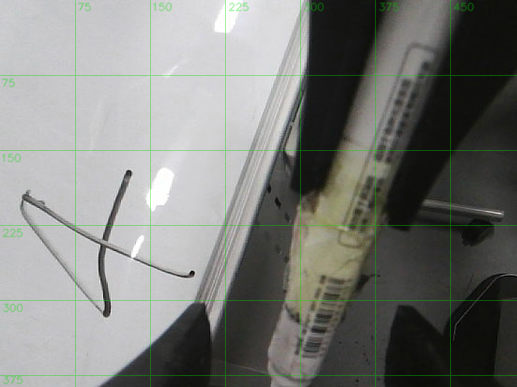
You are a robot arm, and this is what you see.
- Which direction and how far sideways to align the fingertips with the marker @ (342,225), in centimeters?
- I'd say 0.9 centimetres right.
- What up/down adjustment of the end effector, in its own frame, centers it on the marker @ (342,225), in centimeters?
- Around 3.7 centimetres up, I think.
